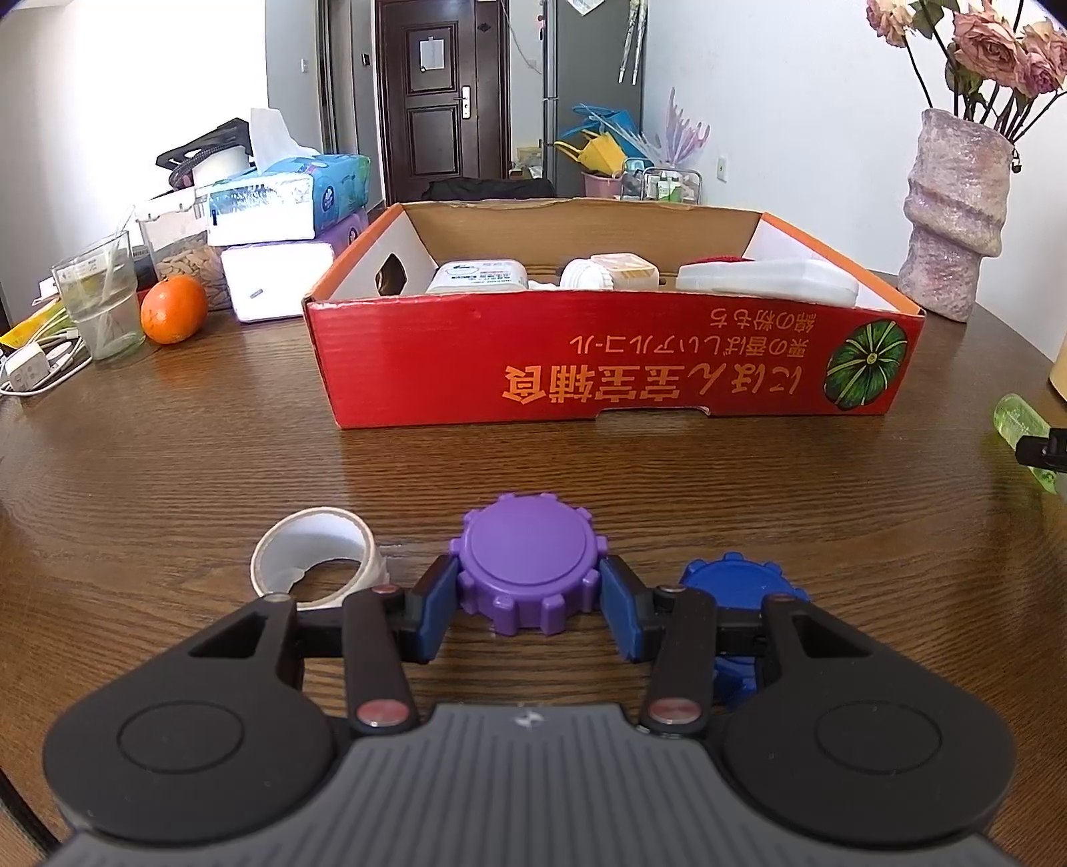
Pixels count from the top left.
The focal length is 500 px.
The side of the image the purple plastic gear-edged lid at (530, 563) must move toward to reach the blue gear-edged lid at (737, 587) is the right.
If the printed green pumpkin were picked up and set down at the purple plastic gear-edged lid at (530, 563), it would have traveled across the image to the left.
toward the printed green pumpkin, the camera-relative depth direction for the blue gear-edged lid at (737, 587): farther
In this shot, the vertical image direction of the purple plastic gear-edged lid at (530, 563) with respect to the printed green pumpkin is down.
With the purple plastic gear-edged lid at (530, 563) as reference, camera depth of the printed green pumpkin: farther.
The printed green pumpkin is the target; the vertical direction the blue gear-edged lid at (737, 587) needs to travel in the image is up.
